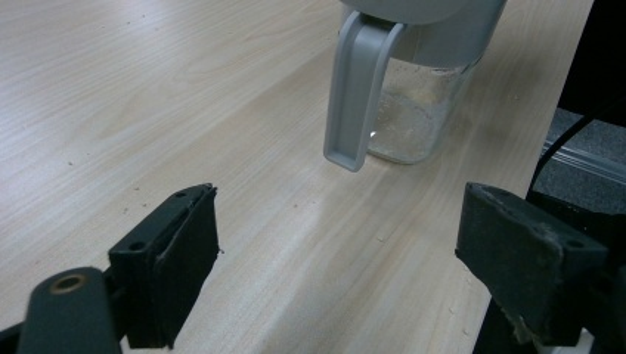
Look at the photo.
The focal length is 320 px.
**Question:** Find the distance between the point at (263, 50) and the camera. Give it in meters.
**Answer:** 0.286 meters, roughly.

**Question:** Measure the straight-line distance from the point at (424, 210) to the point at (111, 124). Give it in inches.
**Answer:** 8.3 inches or so.

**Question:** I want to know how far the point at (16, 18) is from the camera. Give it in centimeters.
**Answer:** Depth: 31.0 centimeters.

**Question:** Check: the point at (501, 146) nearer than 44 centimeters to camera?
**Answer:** yes

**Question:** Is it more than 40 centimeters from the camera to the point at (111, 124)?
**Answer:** no

